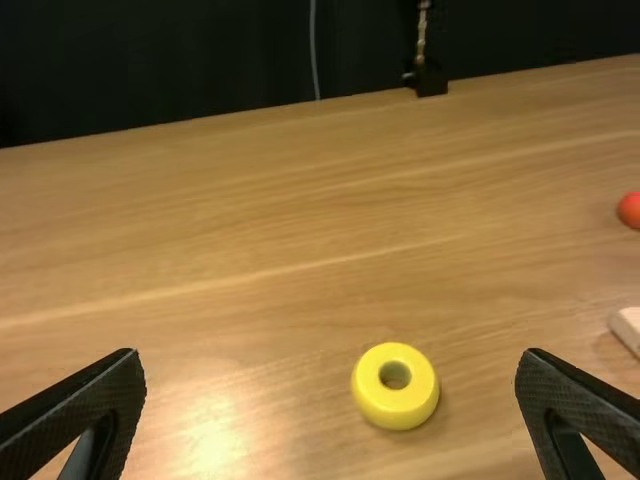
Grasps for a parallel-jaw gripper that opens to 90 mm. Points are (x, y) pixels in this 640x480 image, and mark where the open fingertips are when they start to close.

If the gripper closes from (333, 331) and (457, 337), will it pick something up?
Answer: No

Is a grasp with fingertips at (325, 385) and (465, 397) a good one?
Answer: Yes

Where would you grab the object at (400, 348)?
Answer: [[333, 384], [458, 401]]

